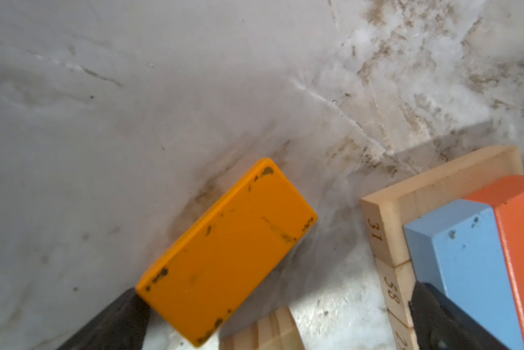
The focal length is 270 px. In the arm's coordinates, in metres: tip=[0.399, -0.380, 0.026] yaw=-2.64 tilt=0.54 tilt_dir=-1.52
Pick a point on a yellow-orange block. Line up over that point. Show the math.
Yellow-orange block: pixel (196, 284)
Spot straight below the gripper: (267, 283)
Gap right in the image ~ -0.027 m
Gap up in the image ~ 0.008 m
Image right, in the arm's axes = (cos(yaw), sin(yaw)) = (cos(-2.64), sin(-2.64)) = (-0.877, -0.481)
Image up, in the arm's axes = (-sin(yaw), cos(yaw)) = (0.481, -0.877)
Move = gap right * image right + gap up * image up = -0.027 * (-0.877, -0.481) + 0.008 * (0.481, -0.877) = (0.028, 0.006) m
Goal = tip + move = (0.399, -0.380) + (0.028, 0.006) = (0.427, -0.374) m
Distance to move = sqrt(0.028**2 + 0.006**2) = 0.029 m
Lined up before moving (within 0.02 m)? 0.029 >= 0.02, so no
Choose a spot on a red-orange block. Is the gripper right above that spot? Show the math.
Red-orange block: pixel (518, 197)
Spot straight below the gripper: (267, 283)
Gap right in the image ~ 0.090 m
Gap up in the image ~ 0.033 m
Image right, in the arm's axes = (cos(yaw), sin(yaw)) = (cos(-2.64), sin(-2.64)) = (-0.877, -0.481)
Image up, in the arm's axes = (-sin(yaw), cos(yaw)) = (0.481, -0.877)
Move = gap right * image right + gap up * image up = 0.090 * (-0.877, -0.481) + 0.033 * (0.481, -0.877) = (-0.063, -0.072) m
Goal = tip + move = (0.399, -0.380) + (-0.063, -0.072) = (0.336, -0.452) m
Distance to move = sqrt((-0.063)**2 + (-0.072)**2) = 0.096 m
Lined up (within 0.02 m)? 0.096 >= 0.02, so no
